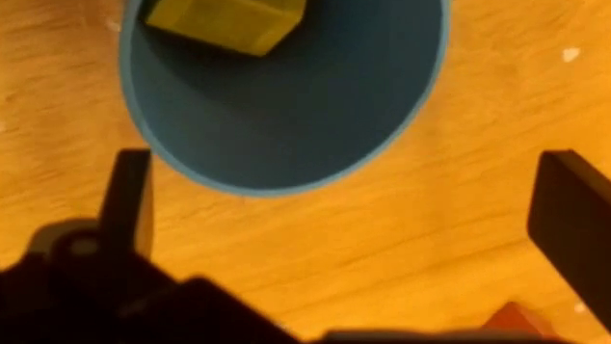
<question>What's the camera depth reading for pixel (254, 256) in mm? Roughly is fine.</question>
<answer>Approximately 297 millimeters</answer>
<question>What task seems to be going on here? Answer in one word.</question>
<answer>Sorting</answer>
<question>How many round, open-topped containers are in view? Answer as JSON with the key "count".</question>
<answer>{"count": 1}</answer>
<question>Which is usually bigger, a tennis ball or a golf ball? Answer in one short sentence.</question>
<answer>A tennis ball is bigger than a golf ball.</answer>
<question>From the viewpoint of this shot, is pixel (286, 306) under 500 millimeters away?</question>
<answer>Yep</answer>
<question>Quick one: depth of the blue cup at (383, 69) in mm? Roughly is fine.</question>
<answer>Approximately 188 millimeters</answer>
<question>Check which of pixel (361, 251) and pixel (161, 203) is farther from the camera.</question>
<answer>Pixel (361, 251)</answer>
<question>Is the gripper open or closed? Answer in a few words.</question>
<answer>It is open.</answer>
